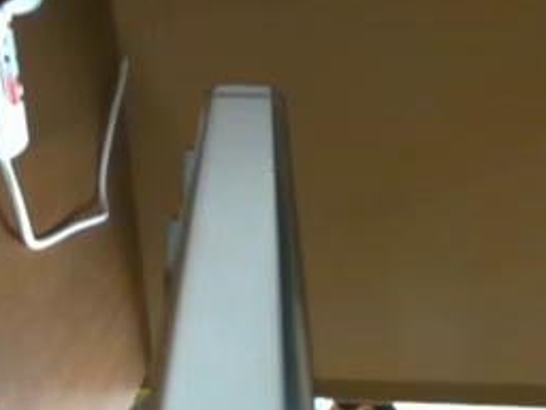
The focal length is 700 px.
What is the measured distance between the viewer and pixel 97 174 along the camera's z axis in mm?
777

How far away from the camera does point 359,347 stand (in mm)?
946

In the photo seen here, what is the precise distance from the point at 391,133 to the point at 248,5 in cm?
22.9

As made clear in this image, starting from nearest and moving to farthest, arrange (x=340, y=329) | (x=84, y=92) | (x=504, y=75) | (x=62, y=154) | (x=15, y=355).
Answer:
(x=15, y=355)
(x=62, y=154)
(x=84, y=92)
(x=504, y=75)
(x=340, y=329)

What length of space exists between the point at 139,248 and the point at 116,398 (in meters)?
0.212

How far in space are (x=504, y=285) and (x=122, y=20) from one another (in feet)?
1.916

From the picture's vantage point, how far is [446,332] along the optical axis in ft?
3.027

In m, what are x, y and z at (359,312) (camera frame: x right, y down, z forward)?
(0.115, 0.145, 0.929)

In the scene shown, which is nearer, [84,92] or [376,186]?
[84,92]

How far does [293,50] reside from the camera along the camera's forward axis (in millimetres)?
839

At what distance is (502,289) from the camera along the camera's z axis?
2.936 feet

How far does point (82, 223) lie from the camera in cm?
70.8

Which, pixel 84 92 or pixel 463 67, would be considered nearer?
pixel 84 92

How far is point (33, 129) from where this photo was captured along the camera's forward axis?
61.0cm

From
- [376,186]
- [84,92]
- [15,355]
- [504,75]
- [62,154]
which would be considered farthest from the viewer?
[376,186]

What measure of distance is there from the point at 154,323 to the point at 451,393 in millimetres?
423

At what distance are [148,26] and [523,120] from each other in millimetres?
465

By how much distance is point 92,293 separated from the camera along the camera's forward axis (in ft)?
2.447

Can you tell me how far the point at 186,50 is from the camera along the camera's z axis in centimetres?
85.8

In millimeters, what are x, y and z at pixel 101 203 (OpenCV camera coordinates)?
(-196, -1, 782)

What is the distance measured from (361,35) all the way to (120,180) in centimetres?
34.2

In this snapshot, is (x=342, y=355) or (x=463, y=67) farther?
(x=342, y=355)

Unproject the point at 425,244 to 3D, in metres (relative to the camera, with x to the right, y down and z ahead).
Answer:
(0.193, 0.051, 0.889)
